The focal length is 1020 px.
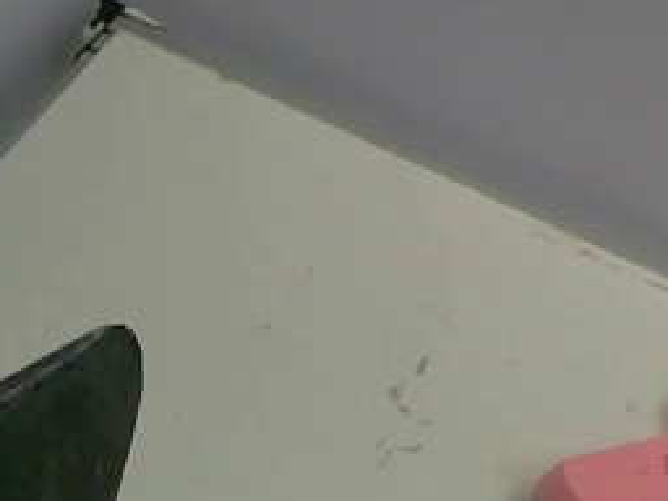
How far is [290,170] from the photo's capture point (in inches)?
30.79

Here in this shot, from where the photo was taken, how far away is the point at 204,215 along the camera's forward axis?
72.4 cm

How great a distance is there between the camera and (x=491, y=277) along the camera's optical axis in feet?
2.536

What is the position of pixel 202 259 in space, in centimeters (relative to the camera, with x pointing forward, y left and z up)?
(69.6, 8.4, -0.5)

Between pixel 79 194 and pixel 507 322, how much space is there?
1.015 ft

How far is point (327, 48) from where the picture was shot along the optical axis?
2.726 feet

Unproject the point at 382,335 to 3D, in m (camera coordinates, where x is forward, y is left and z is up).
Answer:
(0.700, -0.034, -0.057)

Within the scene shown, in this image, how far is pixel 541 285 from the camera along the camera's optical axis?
78.4cm

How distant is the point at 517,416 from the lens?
2.260ft

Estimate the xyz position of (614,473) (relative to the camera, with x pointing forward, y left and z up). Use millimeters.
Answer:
(625, -174, -139)

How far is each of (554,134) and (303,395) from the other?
1.058ft

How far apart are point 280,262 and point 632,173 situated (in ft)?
1.028

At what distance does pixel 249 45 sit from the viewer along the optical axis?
33.45 inches

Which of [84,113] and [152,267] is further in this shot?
[84,113]

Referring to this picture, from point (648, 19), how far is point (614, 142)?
11.5 centimetres

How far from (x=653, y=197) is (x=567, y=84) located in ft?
0.426

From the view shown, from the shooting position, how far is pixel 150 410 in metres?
0.609

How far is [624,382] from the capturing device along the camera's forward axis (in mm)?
742

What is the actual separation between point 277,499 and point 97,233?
0.697 feet
